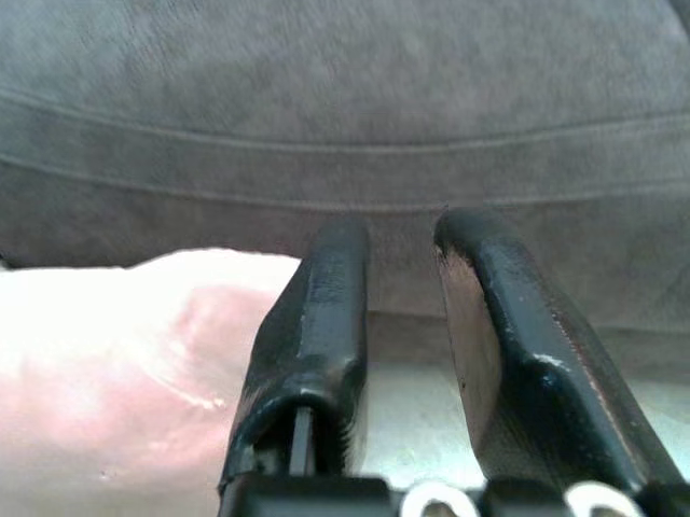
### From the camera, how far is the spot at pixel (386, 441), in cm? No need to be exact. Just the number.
51

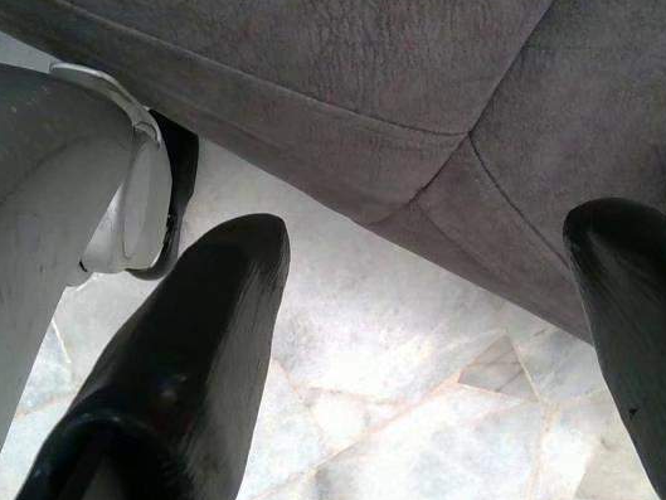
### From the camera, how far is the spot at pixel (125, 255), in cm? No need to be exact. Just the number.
28

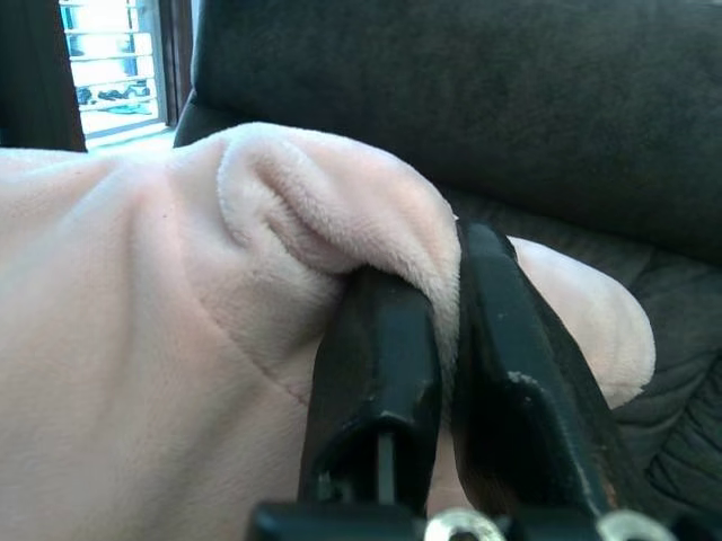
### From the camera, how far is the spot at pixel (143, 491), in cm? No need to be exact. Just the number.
7

